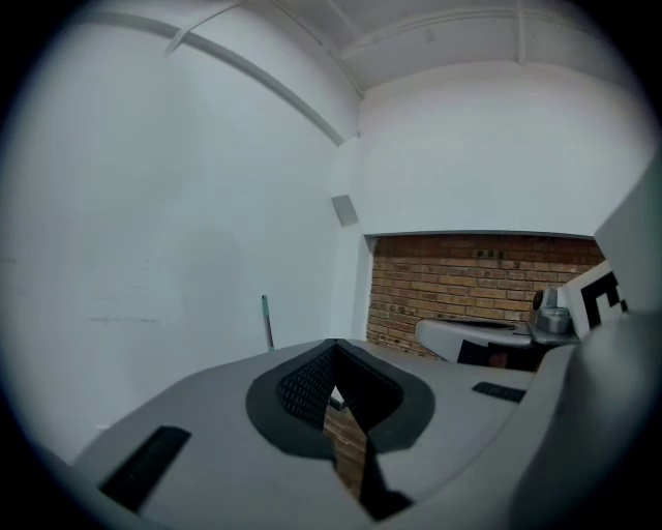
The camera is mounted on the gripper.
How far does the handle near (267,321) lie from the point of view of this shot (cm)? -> 67.8 cm.
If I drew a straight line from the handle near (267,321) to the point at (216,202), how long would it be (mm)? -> 554 mm.
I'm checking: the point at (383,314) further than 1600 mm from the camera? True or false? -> False.
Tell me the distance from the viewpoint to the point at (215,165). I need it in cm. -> 46.0 cm.
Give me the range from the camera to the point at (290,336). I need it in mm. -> 788 mm.
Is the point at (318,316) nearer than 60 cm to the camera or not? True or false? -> False.
